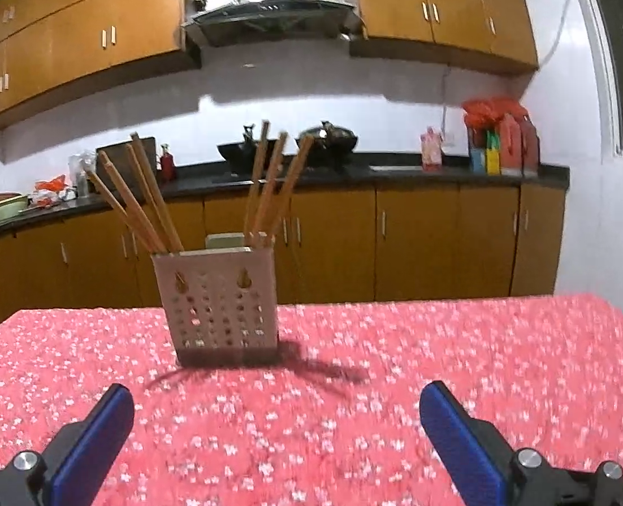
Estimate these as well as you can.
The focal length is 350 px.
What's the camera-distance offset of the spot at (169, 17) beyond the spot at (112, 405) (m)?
1.30 m
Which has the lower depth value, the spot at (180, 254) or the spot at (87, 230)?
the spot at (180, 254)
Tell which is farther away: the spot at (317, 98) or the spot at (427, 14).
the spot at (317, 98)
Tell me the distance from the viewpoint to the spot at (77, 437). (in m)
0.06 m
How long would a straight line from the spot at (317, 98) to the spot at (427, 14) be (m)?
0.84 m
